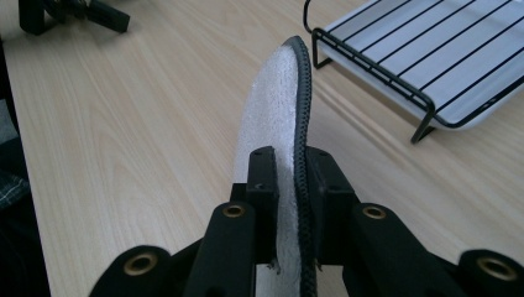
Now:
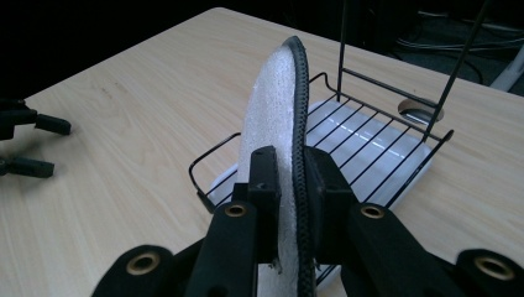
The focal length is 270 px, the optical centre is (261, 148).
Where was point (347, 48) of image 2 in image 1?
out of view
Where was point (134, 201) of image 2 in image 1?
[221, 55]
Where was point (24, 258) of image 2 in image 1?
[113, 98]
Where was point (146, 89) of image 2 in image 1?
out of view
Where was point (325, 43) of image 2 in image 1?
out of view
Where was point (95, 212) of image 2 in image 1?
[180, 64]
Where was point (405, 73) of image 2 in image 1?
out of view
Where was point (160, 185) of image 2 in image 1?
[248, 42]
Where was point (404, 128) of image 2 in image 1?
out of view
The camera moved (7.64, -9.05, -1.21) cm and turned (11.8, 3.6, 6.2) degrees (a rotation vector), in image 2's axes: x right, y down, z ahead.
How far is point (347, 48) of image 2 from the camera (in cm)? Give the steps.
In image 1: out of view, so can't triangulate
Depth ≈ 43.7 cm
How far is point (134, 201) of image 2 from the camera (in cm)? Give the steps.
In image 1: (221, 55)
Lens distortion: small
Corrected for the turn = (221, 55) rotated by (-11.8, -3.6, -6.2) degrees = (199, 119)
Shift in y = 119 - 201 = -82 px
Pixels from centre = 119 - 148 = -29 px
Depth = (focal length * move down - pixels from centre * move ahead) / shift = (270 * (-9.05) - (-29) * (-1.21)) / (-82) = (-2443.5 - 35.09) / (-82) = -2478.59 / (-82) = 30.2 cm
